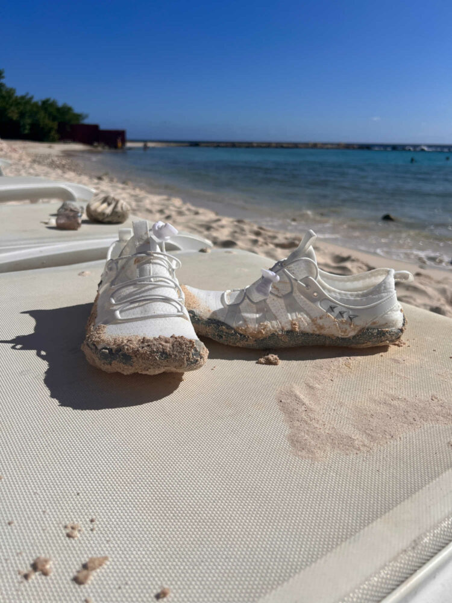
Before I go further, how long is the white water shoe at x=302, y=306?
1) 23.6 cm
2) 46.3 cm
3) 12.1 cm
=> 1
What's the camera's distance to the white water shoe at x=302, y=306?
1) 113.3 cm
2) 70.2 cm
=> 2
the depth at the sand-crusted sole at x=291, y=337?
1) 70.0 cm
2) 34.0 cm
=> 1
